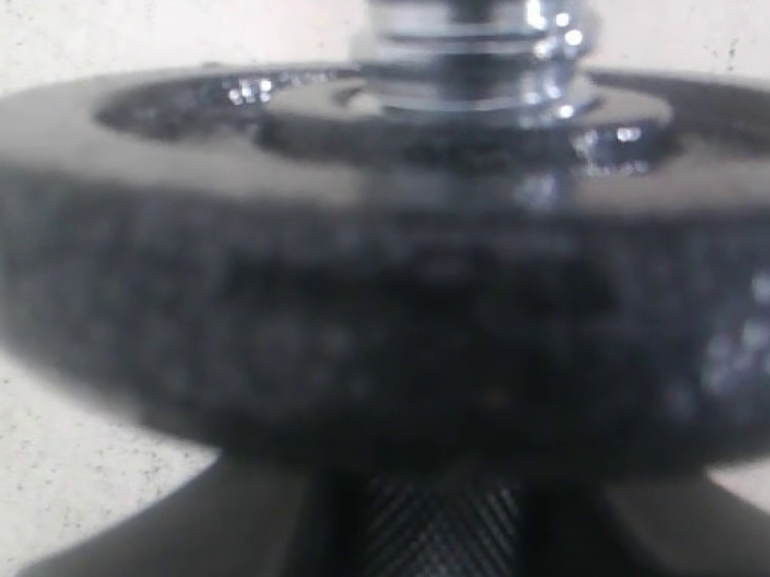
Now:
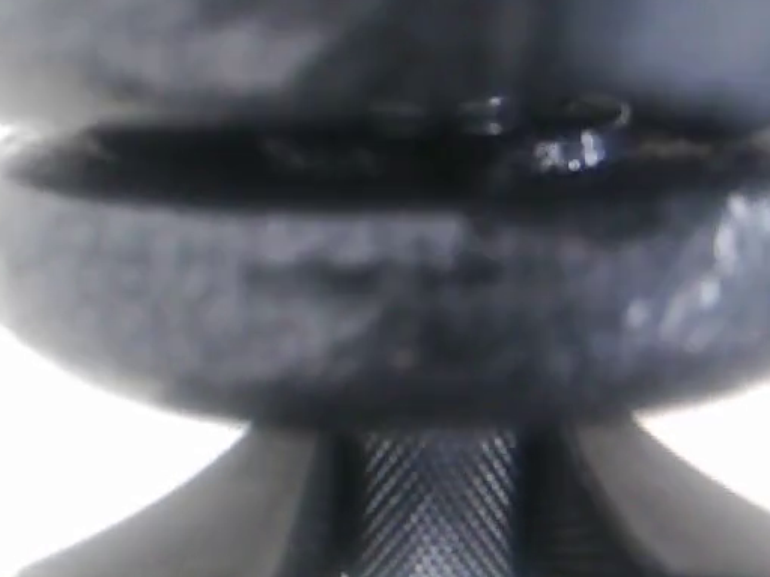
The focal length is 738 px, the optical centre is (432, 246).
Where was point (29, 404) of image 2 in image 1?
out of view
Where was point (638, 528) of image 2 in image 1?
on the gripper
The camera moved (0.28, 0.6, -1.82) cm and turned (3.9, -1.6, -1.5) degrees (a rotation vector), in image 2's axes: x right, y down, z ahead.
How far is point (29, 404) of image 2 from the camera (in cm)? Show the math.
In image 1: out of view, so can't triangulate
Depth ≈ 20.8 cm
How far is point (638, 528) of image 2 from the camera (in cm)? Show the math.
In image 1: it moves with the camera, so can't triangulate
Depth ≈ 6.7 cm
